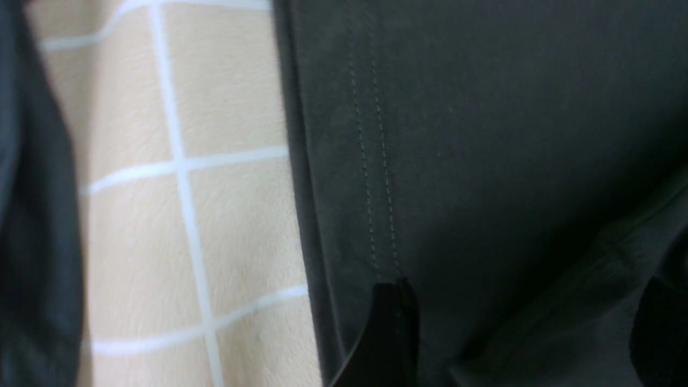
What's the depth to the spot at pixel 616,67, in inches? Tell me briefly. Answer: About 5.4 inches.
Estimate how far from the lens the spot at pixel 186,85 is. Answer in inches. Tell me briefly. Answer: Approximately 4.7 inches.
I need to know if the spot at pixel 378,161 is closer than 2.5 inches to the camera. Answer: no
need distance the spot at pixel 186,85 to the spot at pixel 273,327
Answer in inches. Tell me briefly. Answer: ~2.5 inches
